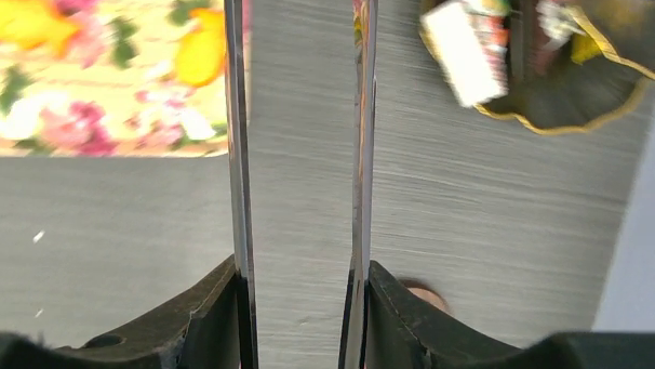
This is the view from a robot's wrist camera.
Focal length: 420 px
(1) what sideways move puts the gripper in line with the orange fish-shaped pastry at column 24, row 20? Round it.
Solution: left: 8 in
(2) What is the forward (approach-axis) distance from the jaw tips to the orange fish-shaped pastry at column 24, row 20? Round it.
Solution: 8 in
